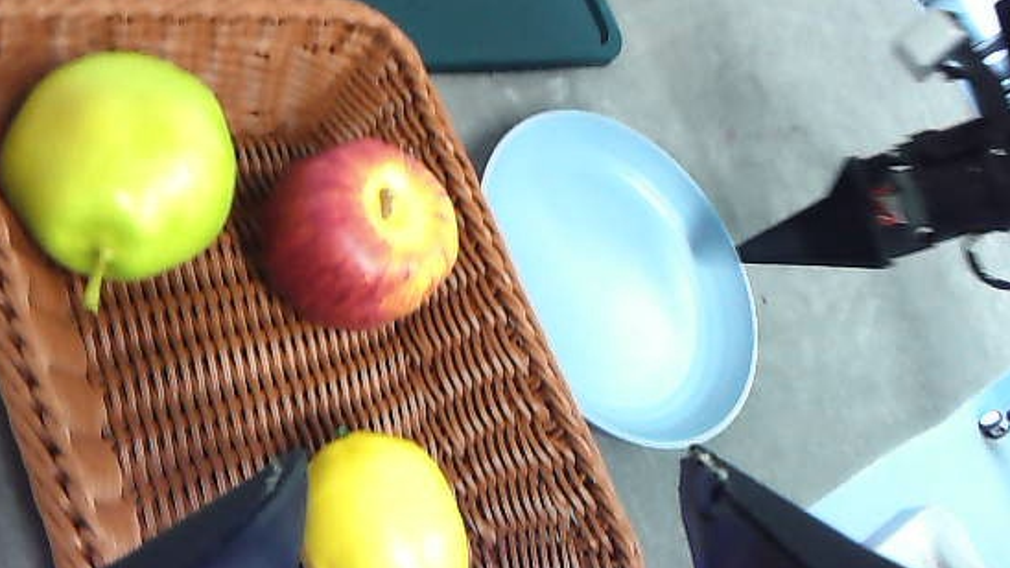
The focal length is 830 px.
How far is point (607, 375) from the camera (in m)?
0.455
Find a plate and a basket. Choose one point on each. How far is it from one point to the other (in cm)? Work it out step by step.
Plate: at (620, 279), depth: about 48.9 cm
Basket: at (2, 290), depth: about 24.3 cm
Offset in the image plane: about 21.5 cm
Depth offset = 48.9 - 24.3 = 24.6 cm
Total distance = sqrt(offset in the image plane^2 + depth offset^2) = sqrt(21.5^2 + 24.6^2) = 32.7 cm
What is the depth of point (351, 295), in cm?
30.6
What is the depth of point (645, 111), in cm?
56.9
